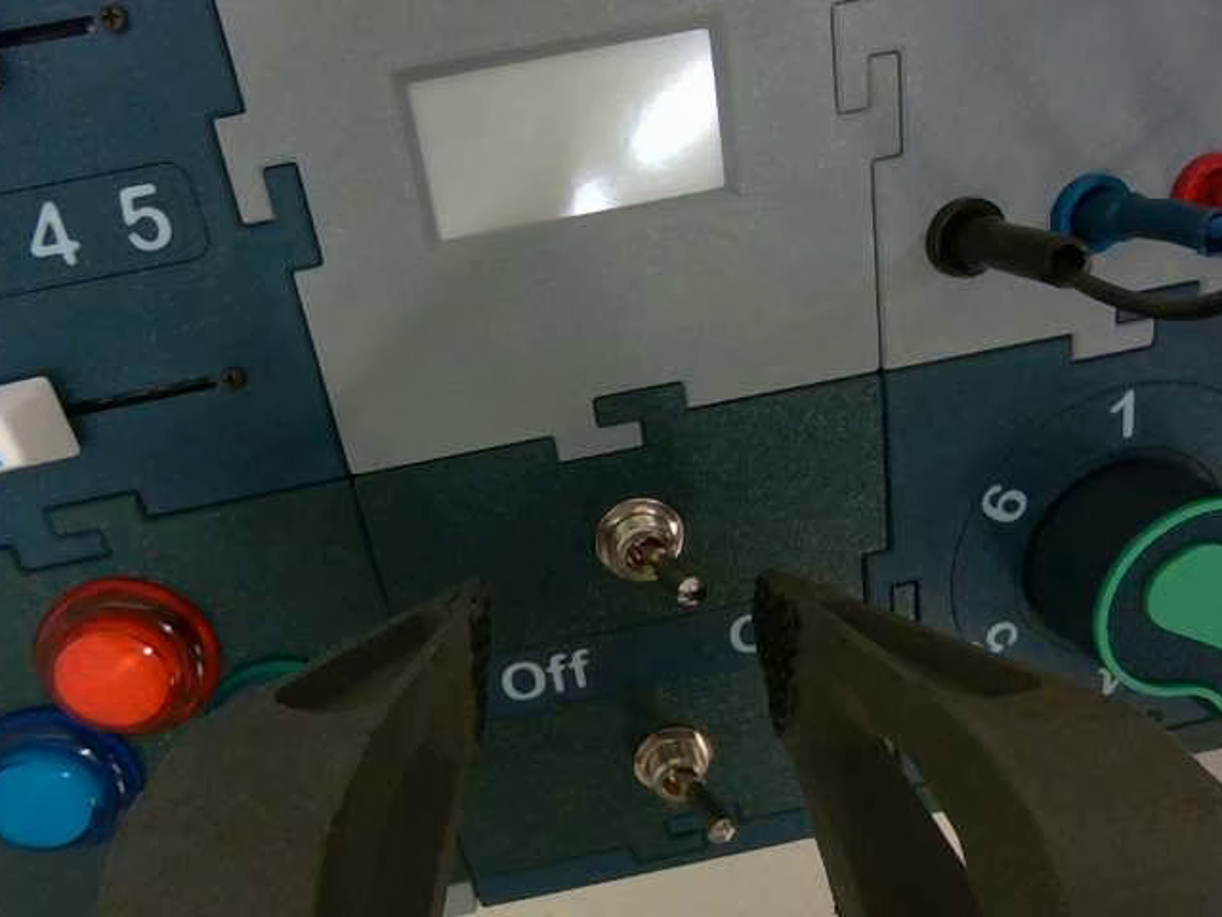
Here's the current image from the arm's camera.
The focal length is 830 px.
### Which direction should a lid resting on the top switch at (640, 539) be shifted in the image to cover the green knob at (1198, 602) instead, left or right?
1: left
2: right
2: right

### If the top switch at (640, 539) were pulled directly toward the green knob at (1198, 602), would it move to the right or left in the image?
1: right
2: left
1: right

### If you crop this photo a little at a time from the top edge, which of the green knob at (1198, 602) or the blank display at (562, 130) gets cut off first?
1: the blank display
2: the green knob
1: the blank display

